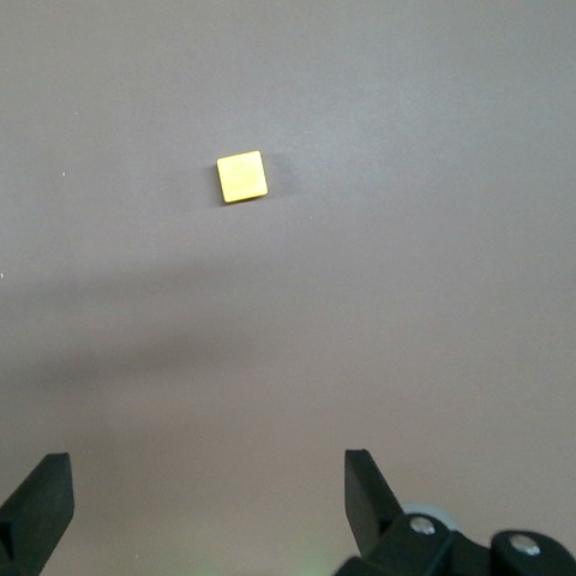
The width of the small yellow cube block at (243,177) is 4.9 cm.
The estimated depth of the small yellow cube block at (243,177) from the camera is 52.8 cm.
